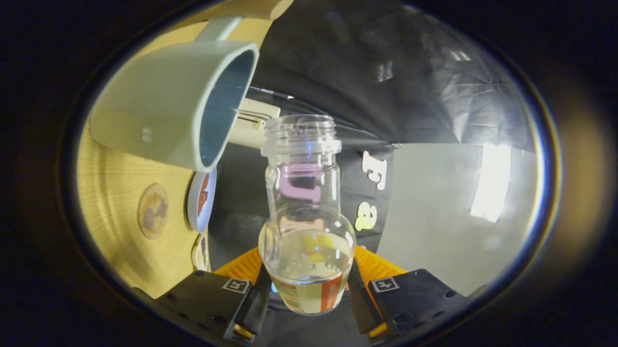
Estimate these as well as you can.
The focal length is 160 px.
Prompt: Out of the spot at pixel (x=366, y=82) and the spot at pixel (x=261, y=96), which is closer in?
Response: The spot at pixel (x=366, y=82)

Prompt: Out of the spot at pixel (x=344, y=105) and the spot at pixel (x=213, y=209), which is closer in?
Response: The spot at pixel (x=213, y=209)

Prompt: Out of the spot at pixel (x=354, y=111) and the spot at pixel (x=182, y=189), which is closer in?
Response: The spot at pixel (x=182, y=189)

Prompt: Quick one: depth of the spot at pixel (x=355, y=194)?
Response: ~117.8 cm

